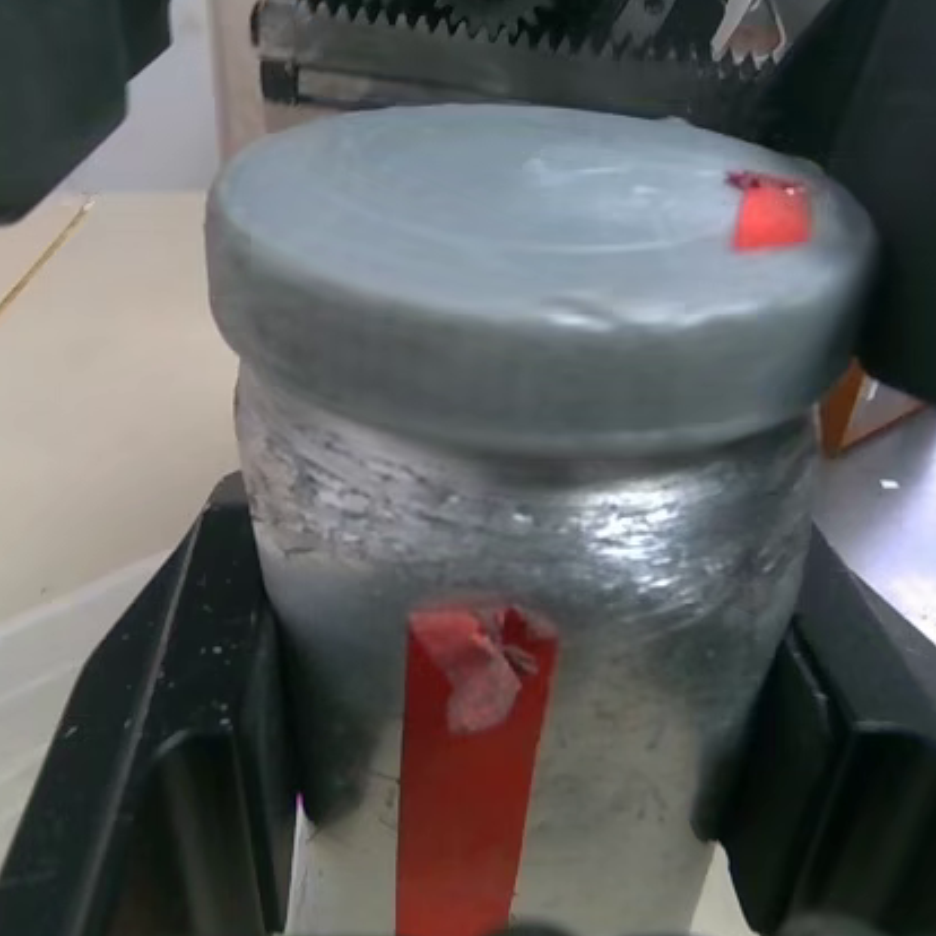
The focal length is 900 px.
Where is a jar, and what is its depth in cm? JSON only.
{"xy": [516, 629], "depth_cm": 5.8}
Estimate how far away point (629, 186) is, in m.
0.06
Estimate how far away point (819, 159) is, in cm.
6.9
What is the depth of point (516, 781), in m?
0.06
